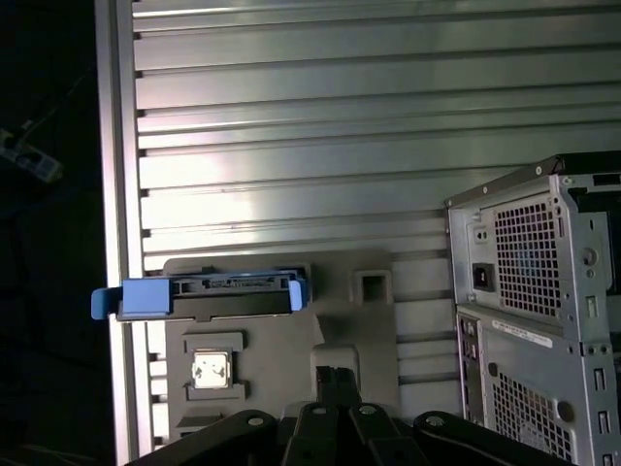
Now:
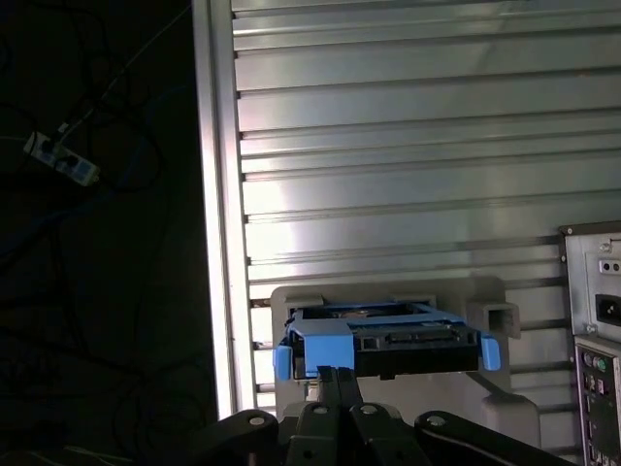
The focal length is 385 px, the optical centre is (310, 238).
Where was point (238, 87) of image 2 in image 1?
[137, 67]
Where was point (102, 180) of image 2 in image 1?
[65, 176]
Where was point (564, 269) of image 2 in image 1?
[448, 241]
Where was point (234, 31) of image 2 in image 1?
[134, 13]
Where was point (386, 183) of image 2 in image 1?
[278, 158]
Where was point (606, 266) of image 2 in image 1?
[479, 235]
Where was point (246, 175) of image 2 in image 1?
[146, 151]
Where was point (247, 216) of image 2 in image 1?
[146, 191]
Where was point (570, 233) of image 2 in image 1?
[450, 205]
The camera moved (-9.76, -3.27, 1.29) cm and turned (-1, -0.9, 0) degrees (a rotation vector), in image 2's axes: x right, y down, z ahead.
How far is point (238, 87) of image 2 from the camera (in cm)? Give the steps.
Same point in image 1: (137, 67)
Lens distortion: small
Without the rotation = (137, 67) rotated by (1, 0.9, 0) degrees = (143, 60)
Parallax in x = 143 - 238 = -95 px
Pixels from centre = 143 - 310 = -167 px
Depth = (focal length * move right - pixels from centre * move ahead) / parallax = (385 * (-9.76) - (-167) * 1.29) / (-95) = (-3757.6 - (-215.43)) / (-95) = -3542.17 / (-95) = 37.3 cm
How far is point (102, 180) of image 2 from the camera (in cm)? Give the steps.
Same point in image 1: (65, 176)
Lens distortion: small
Without the rotation = (65, 176) rotated by (1, 0.9, 0) degrees = (73, 170)
Parallax in x = 73 - 102 = -29 px
Pixels from centre = 73 - 310 = -237 px
Depth = (focal length * move right - pixels from centre * move ahead) / parallax = (385 * (-9.76) - (-237) * 1.29) / (-29) = (-3757.6 - (-305.73)) / (-29) = -3451.87 / (-29) = 119.0 cm
